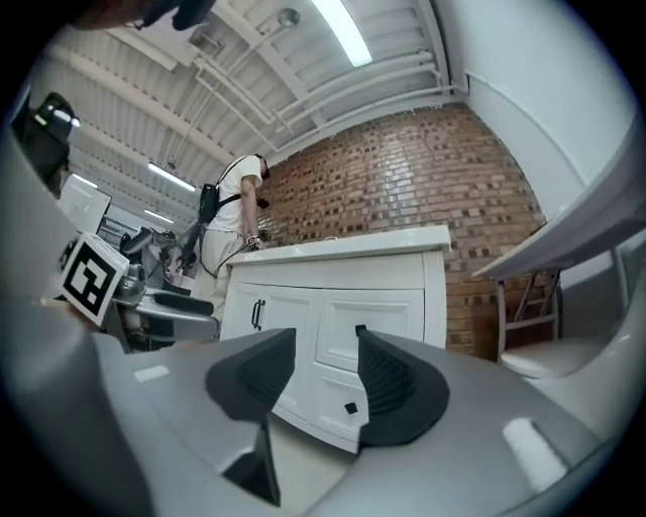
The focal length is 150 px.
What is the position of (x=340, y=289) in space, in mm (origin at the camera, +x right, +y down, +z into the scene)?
(46, 95, 430)

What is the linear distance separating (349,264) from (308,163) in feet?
5.067

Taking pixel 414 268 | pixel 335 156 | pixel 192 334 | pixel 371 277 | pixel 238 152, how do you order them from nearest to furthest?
1. pixel 192 334
2. pixel 414 268
3. pixel 371 277
4. pixel 335 156
5. pixel 238 152

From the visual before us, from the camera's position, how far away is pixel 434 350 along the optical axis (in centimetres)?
6.4

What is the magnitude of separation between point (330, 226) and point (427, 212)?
64.7 centimetres

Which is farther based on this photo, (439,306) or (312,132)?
(312,132)

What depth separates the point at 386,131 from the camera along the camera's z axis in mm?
1081

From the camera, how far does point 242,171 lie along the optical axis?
33.13 inches

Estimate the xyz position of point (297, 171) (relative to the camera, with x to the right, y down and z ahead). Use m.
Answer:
(-0.312, -0.973, 1.596)

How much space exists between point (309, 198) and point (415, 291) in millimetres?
1228

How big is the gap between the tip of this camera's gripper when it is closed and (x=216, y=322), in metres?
0.125

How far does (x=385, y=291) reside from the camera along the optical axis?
0.361 m

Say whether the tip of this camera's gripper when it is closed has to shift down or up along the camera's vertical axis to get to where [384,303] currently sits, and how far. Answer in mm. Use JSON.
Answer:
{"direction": "down", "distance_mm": 64}

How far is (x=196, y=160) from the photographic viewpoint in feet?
7.284

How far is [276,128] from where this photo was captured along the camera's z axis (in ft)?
5.331

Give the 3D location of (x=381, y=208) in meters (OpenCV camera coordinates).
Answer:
(0.365, -0.309, 0.928)

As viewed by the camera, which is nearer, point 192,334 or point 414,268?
point 192,334

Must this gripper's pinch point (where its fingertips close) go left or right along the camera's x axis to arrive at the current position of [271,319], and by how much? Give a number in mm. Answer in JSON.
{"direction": "left", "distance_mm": 194}

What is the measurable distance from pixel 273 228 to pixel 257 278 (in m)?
0.971

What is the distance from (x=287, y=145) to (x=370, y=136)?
1197 mm

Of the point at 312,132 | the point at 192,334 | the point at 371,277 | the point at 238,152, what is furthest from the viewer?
the point at 238,152

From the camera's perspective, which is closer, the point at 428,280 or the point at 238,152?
the point at 428,280

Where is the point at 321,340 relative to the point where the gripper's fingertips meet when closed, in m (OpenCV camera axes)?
(-0.002, 0.192, 0.302)

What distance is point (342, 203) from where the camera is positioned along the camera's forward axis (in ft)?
3.640

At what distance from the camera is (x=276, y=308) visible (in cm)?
53.4

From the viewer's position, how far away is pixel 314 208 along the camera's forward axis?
4.124 ft

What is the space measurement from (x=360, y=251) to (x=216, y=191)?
1012 mm
